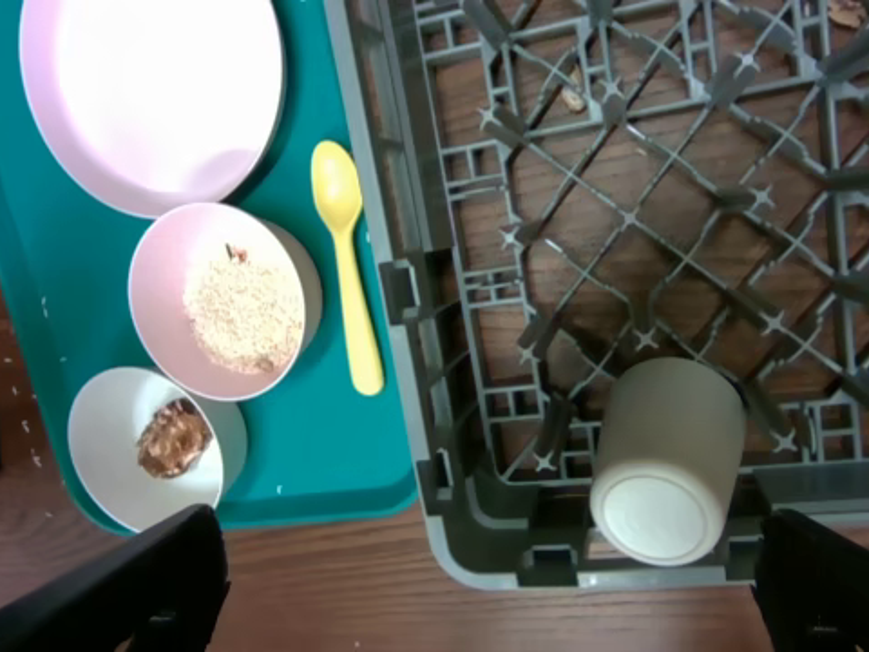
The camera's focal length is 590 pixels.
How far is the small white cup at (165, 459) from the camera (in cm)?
40.7
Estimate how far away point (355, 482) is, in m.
0.407
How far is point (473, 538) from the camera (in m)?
0.303
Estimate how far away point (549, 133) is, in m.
0.323
